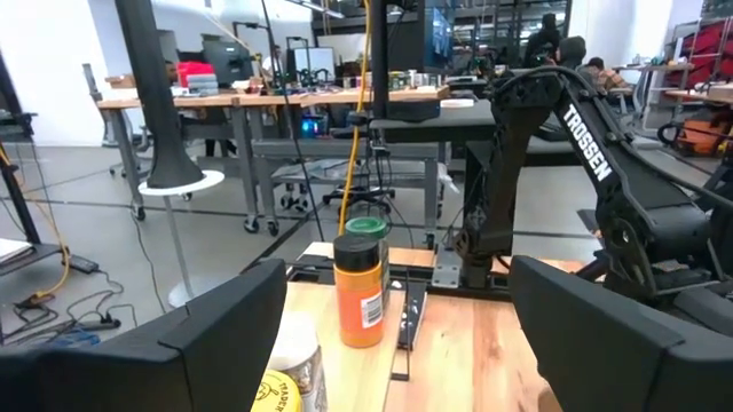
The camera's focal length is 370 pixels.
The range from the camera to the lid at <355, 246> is 35 cm.
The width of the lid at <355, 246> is 4 cm.
